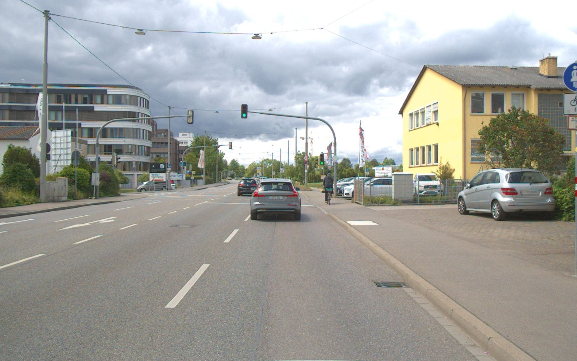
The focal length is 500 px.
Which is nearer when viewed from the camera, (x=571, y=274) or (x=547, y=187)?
(x=571, y=274)

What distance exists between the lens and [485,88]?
36.3 m

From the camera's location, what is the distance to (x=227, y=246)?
38.1ft

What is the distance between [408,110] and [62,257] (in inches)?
1682

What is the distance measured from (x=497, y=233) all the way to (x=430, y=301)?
690 cm

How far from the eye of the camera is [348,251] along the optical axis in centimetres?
1084

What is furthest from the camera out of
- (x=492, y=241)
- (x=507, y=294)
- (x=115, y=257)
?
(x=492, y=241)

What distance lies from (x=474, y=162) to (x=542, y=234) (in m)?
25.5

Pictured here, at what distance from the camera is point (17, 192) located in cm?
2730

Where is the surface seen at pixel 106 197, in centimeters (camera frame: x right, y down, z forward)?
(-1409, 124, 3860)

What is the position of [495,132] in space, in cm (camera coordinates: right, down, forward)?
(827, -183, 1976)

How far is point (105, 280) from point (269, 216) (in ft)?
32.6

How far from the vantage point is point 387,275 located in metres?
8.24

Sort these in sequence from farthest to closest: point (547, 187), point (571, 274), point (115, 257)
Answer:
point (547, 187) > point (115, 257) > point (571, 274)

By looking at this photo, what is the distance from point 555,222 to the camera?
14.9 meters

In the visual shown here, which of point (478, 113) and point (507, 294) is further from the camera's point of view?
point (478, 113)

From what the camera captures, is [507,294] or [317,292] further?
[317,292]

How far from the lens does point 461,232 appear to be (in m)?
13.2

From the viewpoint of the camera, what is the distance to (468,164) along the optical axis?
35364 millimetres

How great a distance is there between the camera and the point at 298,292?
687 cm

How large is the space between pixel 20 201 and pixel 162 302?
23188 mm

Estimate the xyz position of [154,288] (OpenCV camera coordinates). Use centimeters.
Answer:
(-190, 145, 705)

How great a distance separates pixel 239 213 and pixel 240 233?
8274 mm
